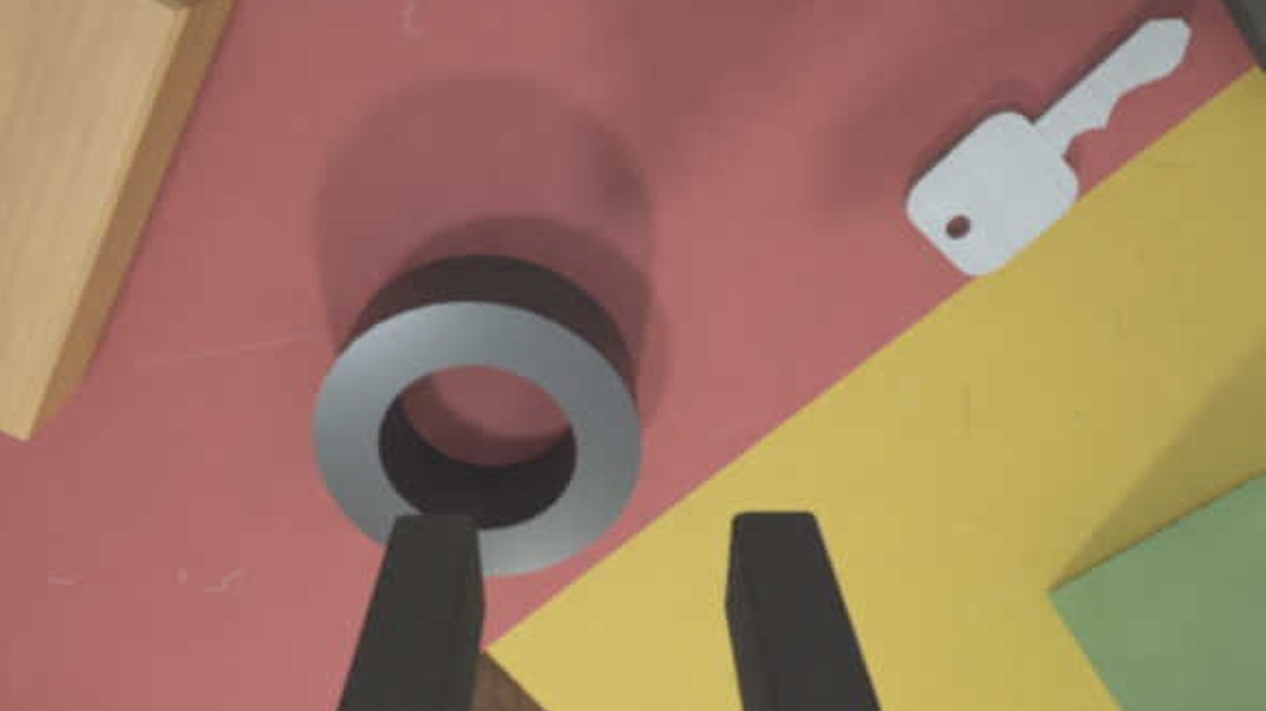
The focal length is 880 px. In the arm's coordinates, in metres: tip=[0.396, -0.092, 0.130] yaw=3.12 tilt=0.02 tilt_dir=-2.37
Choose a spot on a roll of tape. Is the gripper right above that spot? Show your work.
Roll of tape: at (494, 331)
Going straight down, the gripper lands at: (597, 362)
Offset right in the image ≈ -0.015 m
Offset up in the image ≈ 0.006 m
Image right, in the arm's axes = (cos(yaw), sin(yaw)) = (cos(3.12), sin(3.12)) = (-1.000, 0.022)
Image up, in the arm's axes = (-sin(yaw), cos(yaw)) = (-0.022, -1.000)
Move = offset right · image right + offset up · image up = -0.015 · (-1.000, 0.022) + 0.006 · (-0.022, -1.000) = (0.015, -0.006) m
Goal = tip + move = (0.396, -0.092) + (0.015, -0.006) = (0.411, -0.098) m
Distance to move = √(0.015² + (-0.006)²) = 0.016 m
Lined up (within 0.02 m)? 0.016 < 0.02, so yes
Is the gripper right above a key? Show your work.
Key: at (1023, 157)
Going straight down, the gripper lands at: (597, 362)
Offset right in the image ≈ 0.064 m
Offset up in the image ≈ 0.025 m
Image right, in the arm's axes = (cos(yaw), sin(yaw)) = (cos(3.12), sin(3.12)) = (-1.000, 0.022)
Image up, in the arm's axes = (-sin(yaw), cos(yaw)) = (-0.022, -1.000)
Move = offset right · image right + offset up · image up = 0.064 · (-1.000, 0.022) + 0.025 · (-0.022, -1.000) = (-0.065, -0.024) m
Goal = tip + move = (0.396, -0.092) + (-0.065, -0.024) = (0.331, -0.116) m
Distance to move = √((-0.065)² + (-0.024)²) = 0.069 m
Lined up (within 0.02 m)? 0.069 ≥ 0.02, so no
